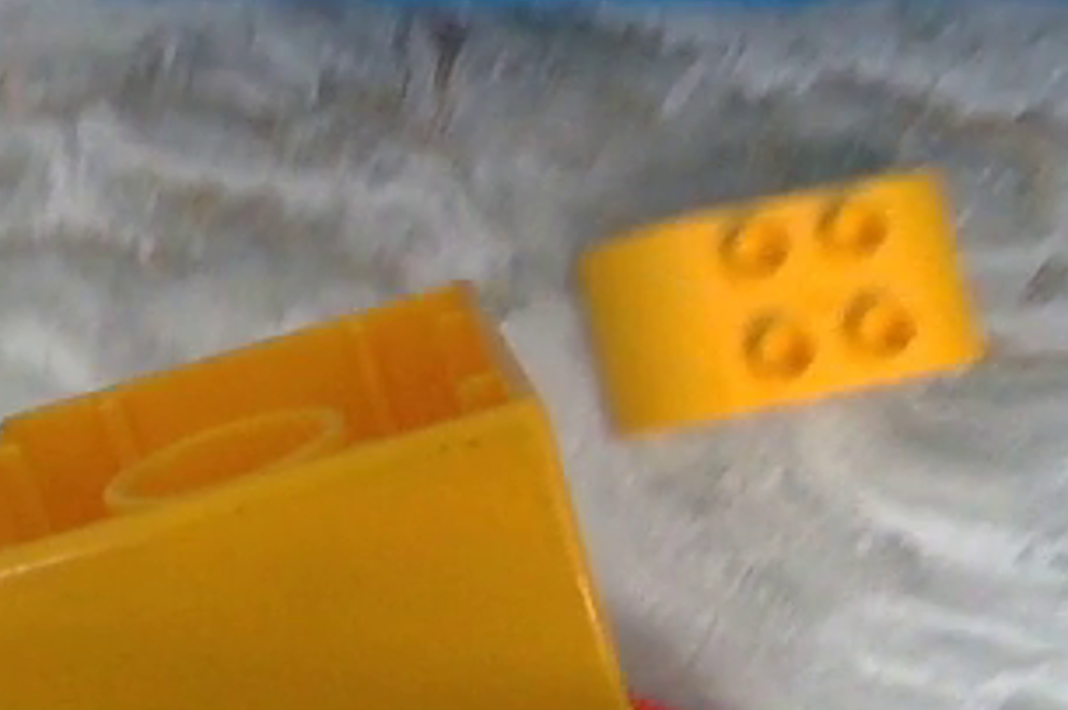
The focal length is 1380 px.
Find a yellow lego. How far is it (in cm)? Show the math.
Position in the image: (817, 292)
Endpoints: (594, 340), (957, 264)
Span in the image = sqrt((957 - 594)^2 + (340 - 264)^2) = 371 px
Real span ≈ 5.9 cm
Depth = focal length * real span / span in the image = 1380 * 5.9 / 371 = 21.9 cm
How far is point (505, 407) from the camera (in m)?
0.064
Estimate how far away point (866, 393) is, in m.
0.231
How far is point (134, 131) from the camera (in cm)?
23.2
